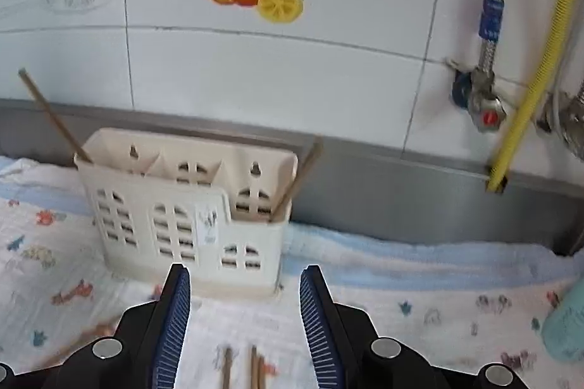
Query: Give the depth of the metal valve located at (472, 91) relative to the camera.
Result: 12.6 inches
